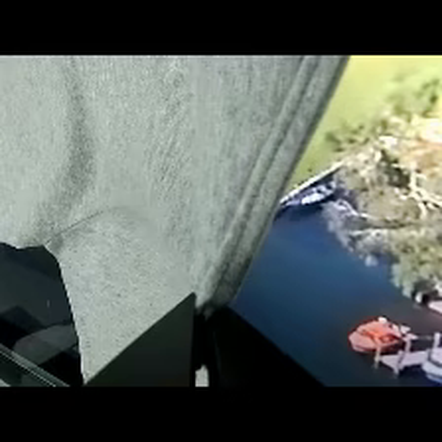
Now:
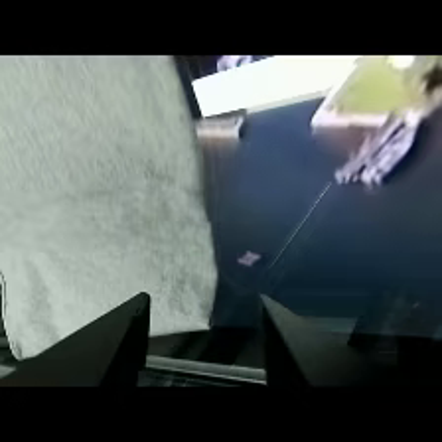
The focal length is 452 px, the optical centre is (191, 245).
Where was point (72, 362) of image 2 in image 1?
on the gripper
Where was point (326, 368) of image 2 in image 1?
on the gripper
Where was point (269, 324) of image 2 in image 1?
on the gripper
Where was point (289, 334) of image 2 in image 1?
on the gripper
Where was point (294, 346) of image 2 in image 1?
on the gripper
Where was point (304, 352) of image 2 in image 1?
on the gripper
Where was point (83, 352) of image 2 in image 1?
on the gripper
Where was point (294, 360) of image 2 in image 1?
on the gripper
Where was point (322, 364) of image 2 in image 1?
on the gripper
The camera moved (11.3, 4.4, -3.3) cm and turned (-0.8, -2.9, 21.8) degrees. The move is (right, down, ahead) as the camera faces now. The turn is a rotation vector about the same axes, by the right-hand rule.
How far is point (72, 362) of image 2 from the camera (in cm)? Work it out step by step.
Same point in image 1: it moves with the camera, so can't triangulate
Estimated depth ≈ 10.7 cm
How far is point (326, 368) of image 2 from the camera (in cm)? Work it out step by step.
Same point in image 1: it moves with the camera, so can't triangulate
Estimated depth ≈ 10.9 cm
